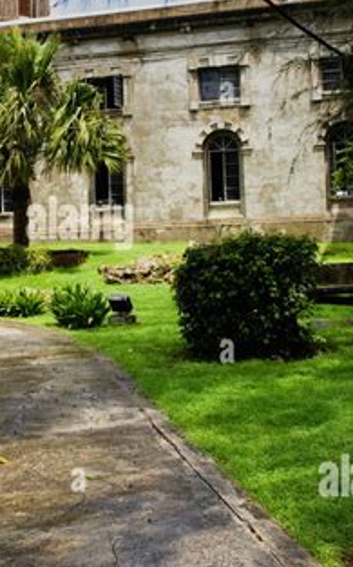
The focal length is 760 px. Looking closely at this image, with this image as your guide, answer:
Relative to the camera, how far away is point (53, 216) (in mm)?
28664

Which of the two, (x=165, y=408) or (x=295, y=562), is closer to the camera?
(x=295, y=562)

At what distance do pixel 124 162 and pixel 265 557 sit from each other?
24722 millimetres

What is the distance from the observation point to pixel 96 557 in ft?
13.0

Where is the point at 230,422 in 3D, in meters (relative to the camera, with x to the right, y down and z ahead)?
(0.44, 1.17, 6.52)

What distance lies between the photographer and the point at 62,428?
6.52 meters

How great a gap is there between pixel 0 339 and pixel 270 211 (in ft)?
55.6

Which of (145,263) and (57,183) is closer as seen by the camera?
(145,263)

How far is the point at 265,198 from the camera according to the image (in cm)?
2762

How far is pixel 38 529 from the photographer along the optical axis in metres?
4.35

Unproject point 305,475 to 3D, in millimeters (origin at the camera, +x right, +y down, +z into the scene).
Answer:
(839, 1273, 5211)

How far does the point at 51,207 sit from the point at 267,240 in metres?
20.2

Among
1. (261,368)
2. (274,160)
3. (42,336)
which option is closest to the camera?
(261,368)

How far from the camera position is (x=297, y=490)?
16.3 feet

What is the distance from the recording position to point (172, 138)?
92.4ft

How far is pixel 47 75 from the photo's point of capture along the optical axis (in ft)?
75.4

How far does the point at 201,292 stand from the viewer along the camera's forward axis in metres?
9.47

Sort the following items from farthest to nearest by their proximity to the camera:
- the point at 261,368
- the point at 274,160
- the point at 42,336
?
the point at 274,160 > the point at 42,336 > the point at 261,368

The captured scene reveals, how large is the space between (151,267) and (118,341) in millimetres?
9631

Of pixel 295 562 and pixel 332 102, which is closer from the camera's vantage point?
pixel 295 562

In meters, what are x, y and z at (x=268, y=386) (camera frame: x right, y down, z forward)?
(0.91, 1.03, 7.82)

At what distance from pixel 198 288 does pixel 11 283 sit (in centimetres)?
1218

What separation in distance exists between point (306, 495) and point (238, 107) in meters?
24.2
